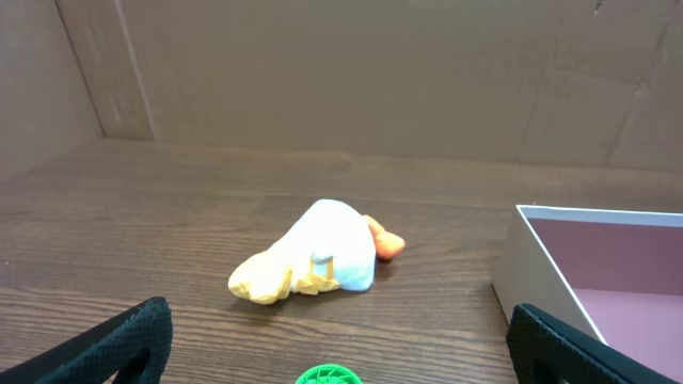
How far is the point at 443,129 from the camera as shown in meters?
0.579

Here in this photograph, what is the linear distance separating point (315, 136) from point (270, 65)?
0.446 ft

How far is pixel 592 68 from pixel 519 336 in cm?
57.5

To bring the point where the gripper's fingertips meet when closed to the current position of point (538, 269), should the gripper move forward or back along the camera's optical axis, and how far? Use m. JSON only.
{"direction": "forward", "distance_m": 0.157}

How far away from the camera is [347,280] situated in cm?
31.5

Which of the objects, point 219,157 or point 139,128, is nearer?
point 219,157

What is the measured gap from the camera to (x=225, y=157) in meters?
0.598

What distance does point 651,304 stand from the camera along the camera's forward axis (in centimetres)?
32.0

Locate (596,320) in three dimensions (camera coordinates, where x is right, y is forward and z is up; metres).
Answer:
(0.224, 0.303, -0.112)

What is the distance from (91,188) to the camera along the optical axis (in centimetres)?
49.7

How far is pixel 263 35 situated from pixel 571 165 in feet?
1.809

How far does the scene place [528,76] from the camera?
52.3 cm

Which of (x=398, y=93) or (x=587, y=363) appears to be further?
(x=398, y=93)

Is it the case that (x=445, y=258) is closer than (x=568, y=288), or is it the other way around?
(x=568, y=288)

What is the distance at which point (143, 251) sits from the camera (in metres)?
0.376

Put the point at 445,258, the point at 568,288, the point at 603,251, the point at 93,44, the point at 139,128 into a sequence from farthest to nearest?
the point at 139,128
the point at 93,44
the point at 445,258
the point at 603,251
the point at 568,288

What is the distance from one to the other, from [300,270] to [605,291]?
0.969 feet

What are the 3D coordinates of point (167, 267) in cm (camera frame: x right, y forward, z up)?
(-18.1, 35.5, -7.6)

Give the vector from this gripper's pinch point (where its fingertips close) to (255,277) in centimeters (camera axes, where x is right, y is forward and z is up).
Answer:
(-7.0, 18.8, -3.5)

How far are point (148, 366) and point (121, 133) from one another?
69.8 centimetres

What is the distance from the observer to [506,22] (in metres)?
0.491

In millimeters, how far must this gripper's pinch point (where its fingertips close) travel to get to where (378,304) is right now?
235

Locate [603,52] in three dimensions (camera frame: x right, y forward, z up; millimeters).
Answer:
(379, 498, 204)

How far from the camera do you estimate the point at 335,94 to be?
0.569 metres

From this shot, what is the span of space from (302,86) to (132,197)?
302mm

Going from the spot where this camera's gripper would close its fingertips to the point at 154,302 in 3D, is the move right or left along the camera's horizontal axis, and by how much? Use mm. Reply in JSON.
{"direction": "left", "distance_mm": 47}

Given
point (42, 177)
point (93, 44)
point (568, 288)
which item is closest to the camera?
point (568, 288)
